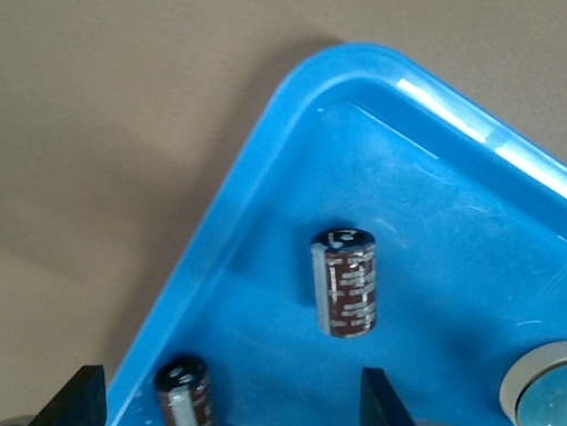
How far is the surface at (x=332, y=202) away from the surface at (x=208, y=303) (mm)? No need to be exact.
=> 83 mm
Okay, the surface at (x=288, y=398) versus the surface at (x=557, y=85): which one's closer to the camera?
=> the surface at (x=557, y=85)
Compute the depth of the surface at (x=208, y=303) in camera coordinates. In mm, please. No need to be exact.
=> 227 mm
